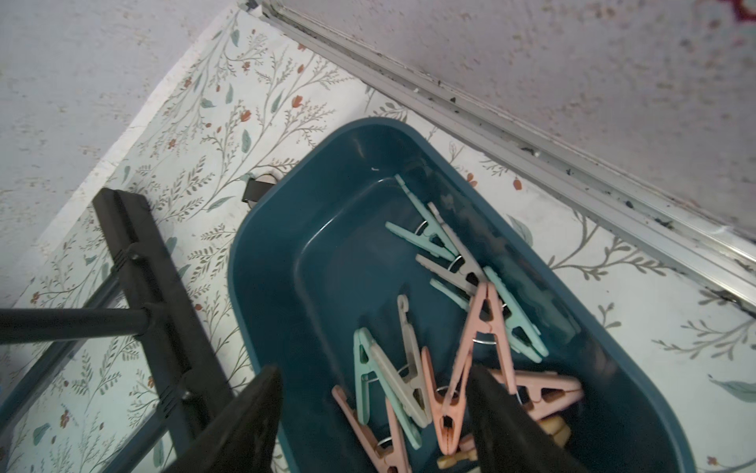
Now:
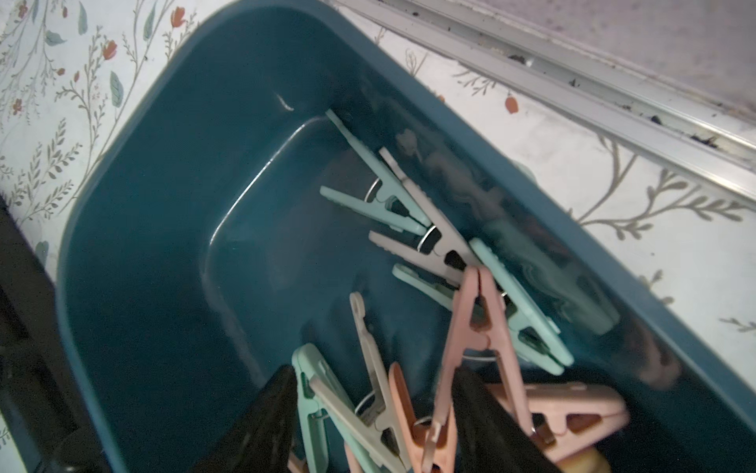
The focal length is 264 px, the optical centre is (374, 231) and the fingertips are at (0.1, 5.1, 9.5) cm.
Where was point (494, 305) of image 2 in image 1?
[495, 306]
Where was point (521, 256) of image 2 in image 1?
[517, 280]
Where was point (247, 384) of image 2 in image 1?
[319, 351]
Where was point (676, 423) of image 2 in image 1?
[613, 401]
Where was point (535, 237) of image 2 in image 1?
[526, 270]
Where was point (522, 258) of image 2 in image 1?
[517, 281]
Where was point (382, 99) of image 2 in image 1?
[432, 171]
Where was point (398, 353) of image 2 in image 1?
[428, 340]
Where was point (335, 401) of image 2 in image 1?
[382, 365]
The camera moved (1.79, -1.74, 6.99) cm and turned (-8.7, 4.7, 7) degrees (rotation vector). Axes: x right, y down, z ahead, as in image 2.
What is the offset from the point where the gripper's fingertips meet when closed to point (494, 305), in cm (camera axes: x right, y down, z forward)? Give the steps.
In image 1: (495, 306)
Lens distortion: small
Without the rotation = (495, 306) rotated by (8.7, -4.7, -7) degrees = (472, 250)
Shift in y = 250 - 305 = -55 px
Pixels from centre = 250 - 231 = 19 px
Depth = (focal length * move down - pixels from centre * move ahead) / shift = (264 * (-1.74) - 19 * 6.99) / (-55) = (-459.36 - 132.81) / (-55) = -592.17 / (-55) = 10.8 cm
Right of the camera: about 4.9 cm
Down from the camera: about 2.8 cm
Offset = (right, down, depth) - fingertips = (4.9, 2.8, 10.8) - (0.1, 5.1, 9.5) = (4.8, -2.3, 1.3) cm
Between the fingers? no
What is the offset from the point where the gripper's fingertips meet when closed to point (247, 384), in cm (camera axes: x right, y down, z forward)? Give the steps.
In image 1: (319, 351)
Lens distortion: small
Without the rotation = (319, 351) rotated by (8.7, -4.7, -7) degrees = (312, 314)
Shift in y = 314 - 384 = -70 px
Pixels from centre = 314 - 231 = 83 px
Depth = (focal length * move down - pixels from centre * move ahead) / shift = (264 * (-1.74) - 83 * 6.99) / (-70) = (-459.36 - 580.17) / (-70) = -1039.53 / (-70) = 14.9 cm
Right of the camera: about -7.2 cm
Down from the camera: about 8.1 cm
Offset = (right, down, depth) - fingertips = (-7.2, 8.1, 14.9) - (0.1, 5.1, 9.5) = (-7.3, 3.0, 5.4) cm
Between the fingers? no
